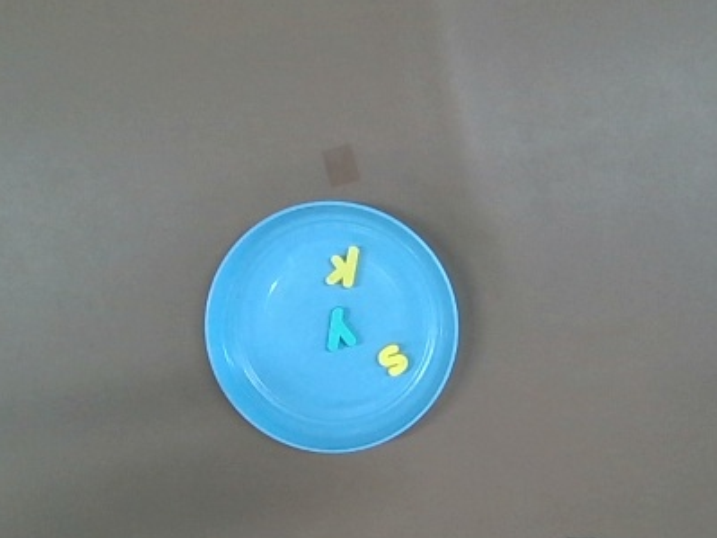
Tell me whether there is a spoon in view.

No, there isn't.

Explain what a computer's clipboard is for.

It temporarily holds copied or cut data so it can be pasted elsewhere.

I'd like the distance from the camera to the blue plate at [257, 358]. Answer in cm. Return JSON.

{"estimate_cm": 56.8}

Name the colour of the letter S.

Yellow.

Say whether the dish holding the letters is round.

Yes, it is.

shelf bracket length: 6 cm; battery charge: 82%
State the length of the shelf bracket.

The shelf bracket is 6 cm long.

